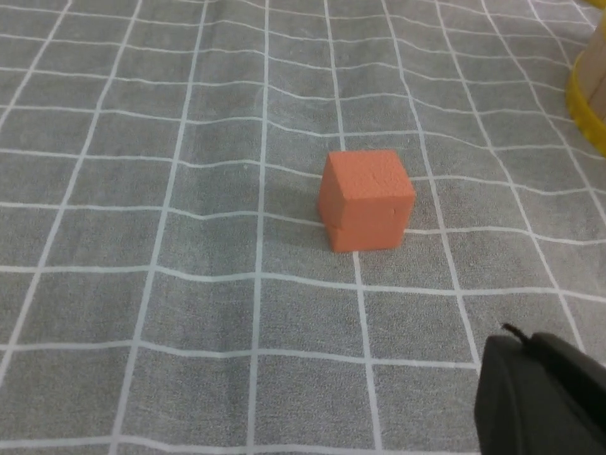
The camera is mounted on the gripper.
Distance of the point at column 254, row 237 relative to the orange cube at column 367, row 200, in metres? A rough figure will do.
0.06
Is the orange cube at column 367, row 200 nearer to the camera than the point at column 561, row 18, or the other way round?
orange cube at column 367, row 200
depth of the point at column 164, row 422
(in metres) A rough figure will do.
0.21
More than 0.18 meters between the camera and the point at column 370, row 265? Return a boolean.
True
Which is nearer to the camera, would you say: the point at column 254, row 237 or the point at column 589, row 186?
point at column 254, row 237
